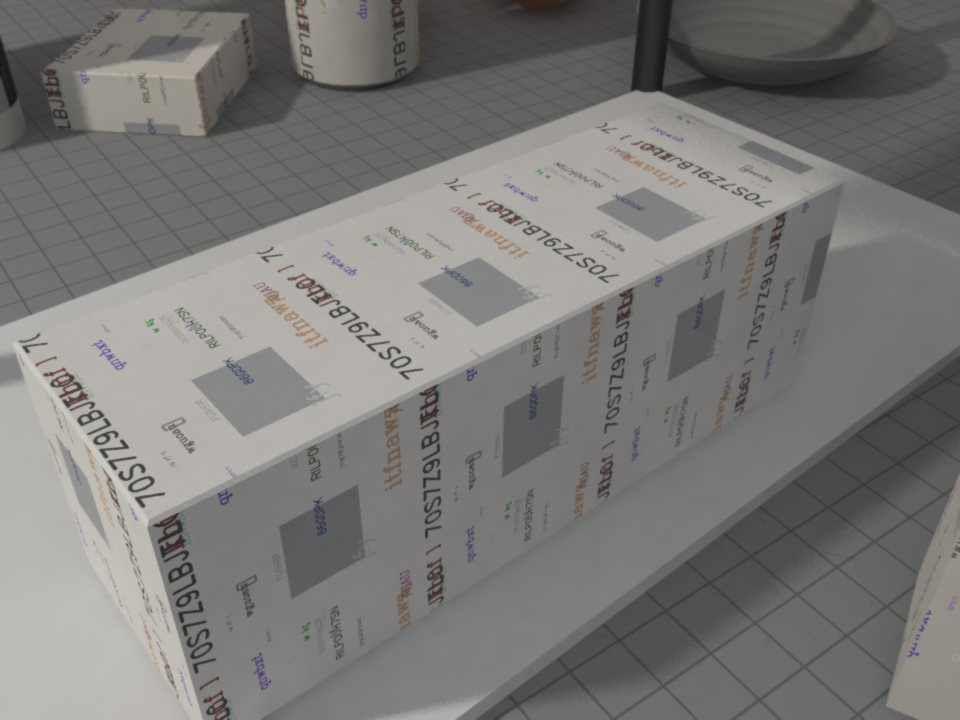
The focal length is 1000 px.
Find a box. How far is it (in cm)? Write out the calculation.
Position in the image: (152, 72)
Endpoints: (46, 67), (249, 76)
Apparent size = sqrt((249 - 46)^2 + (76 - 67)^2) = 203 px
Physical size: about 9.7 cm
Depth = focal length * physical size / apparent size = 1000 * 9.7 / 203 = 47.8 cm
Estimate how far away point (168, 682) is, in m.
0.22
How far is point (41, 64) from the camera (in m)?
0.53
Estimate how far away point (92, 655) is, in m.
0.23
